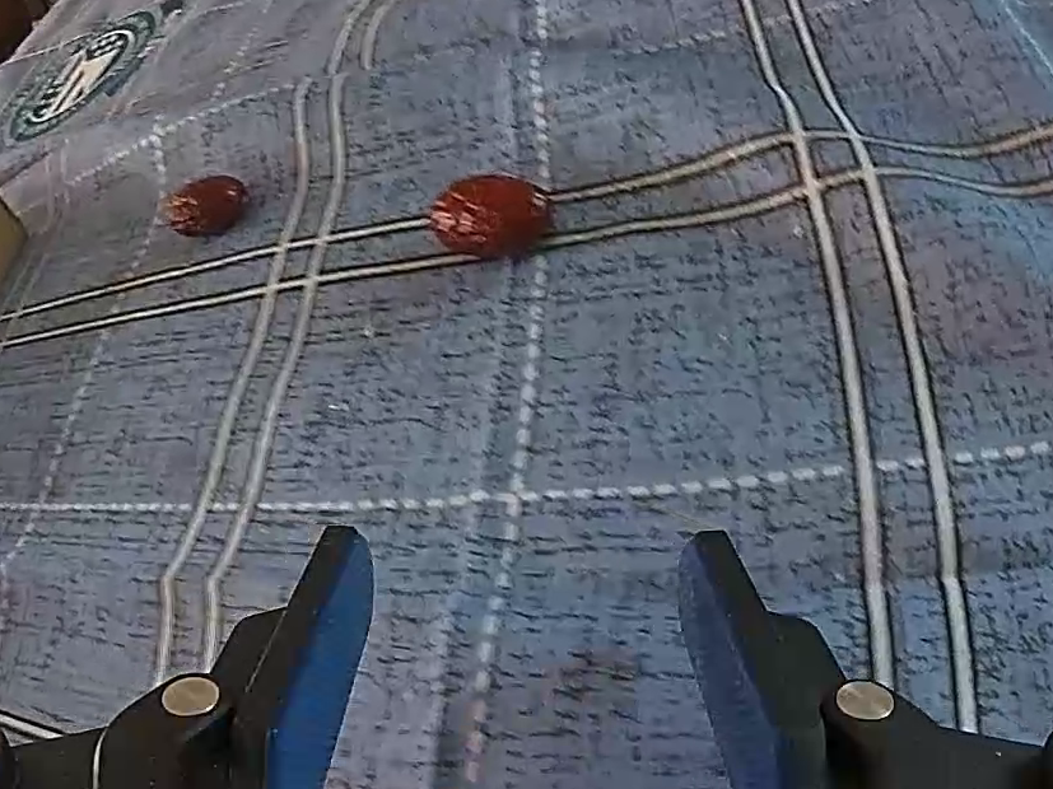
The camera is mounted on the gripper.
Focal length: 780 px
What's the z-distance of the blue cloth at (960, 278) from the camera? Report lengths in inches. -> 5.9 inches.
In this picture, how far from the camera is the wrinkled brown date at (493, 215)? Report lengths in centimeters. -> 19.4 centimeters.
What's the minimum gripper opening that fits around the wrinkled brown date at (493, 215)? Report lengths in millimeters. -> 22 millimeters.
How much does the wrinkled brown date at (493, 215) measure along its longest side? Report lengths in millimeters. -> 32 millimeters.
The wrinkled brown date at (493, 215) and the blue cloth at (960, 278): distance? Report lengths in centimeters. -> 11.3 centimeters.
